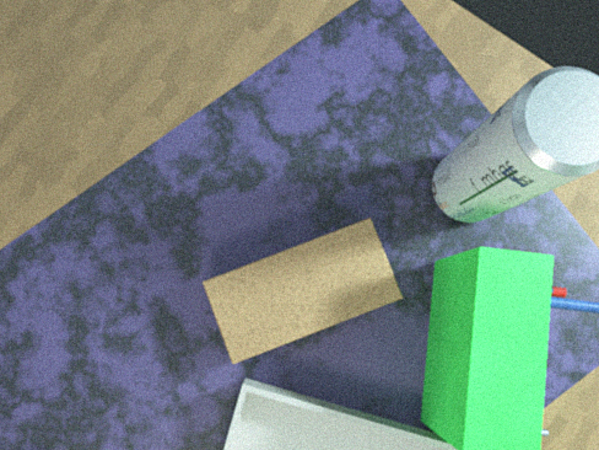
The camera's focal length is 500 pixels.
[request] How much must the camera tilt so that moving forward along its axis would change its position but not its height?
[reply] 80°
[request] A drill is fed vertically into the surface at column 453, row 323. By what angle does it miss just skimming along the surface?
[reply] 0°
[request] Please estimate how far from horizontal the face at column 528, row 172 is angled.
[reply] 90°
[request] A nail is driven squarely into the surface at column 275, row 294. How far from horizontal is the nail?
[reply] 90°
